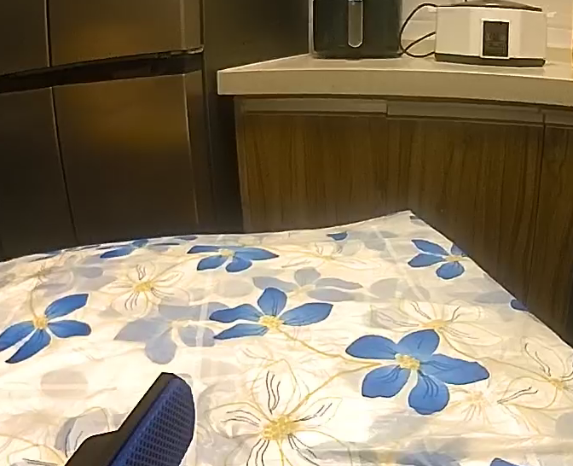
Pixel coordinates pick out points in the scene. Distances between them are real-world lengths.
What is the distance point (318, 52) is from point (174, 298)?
955 mm

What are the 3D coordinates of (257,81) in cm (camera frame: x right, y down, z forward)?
(-6.5, -29.3, 100.4)

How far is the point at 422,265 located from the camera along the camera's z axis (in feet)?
1.787

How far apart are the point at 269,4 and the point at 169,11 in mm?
397

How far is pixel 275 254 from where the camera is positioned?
582 mm

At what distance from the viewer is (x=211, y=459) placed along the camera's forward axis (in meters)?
0.293

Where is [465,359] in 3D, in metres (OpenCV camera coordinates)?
(0.130, 0.095, 0.366)

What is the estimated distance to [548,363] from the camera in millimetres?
358

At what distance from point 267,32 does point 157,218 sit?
1.714ft

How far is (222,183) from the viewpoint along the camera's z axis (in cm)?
109.5

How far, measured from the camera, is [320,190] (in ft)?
3.476

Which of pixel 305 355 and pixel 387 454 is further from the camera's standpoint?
pixel 305 355

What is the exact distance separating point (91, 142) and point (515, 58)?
0.932 metres

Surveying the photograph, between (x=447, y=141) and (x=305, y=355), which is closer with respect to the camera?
(x=305, y=355)

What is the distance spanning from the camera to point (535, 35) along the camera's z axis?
1031 millimetres

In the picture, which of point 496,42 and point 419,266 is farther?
point 496,42

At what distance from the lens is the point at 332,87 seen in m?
0.958
